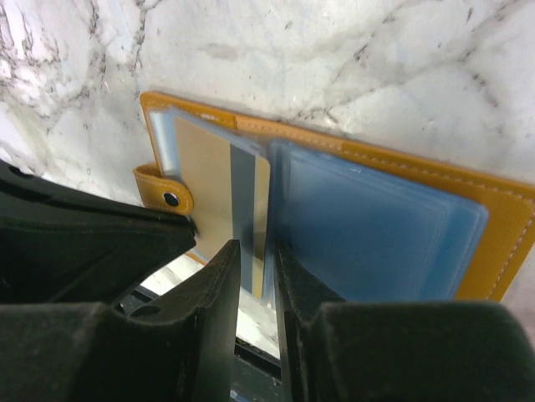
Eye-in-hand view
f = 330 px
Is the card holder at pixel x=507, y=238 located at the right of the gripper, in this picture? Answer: Yes.
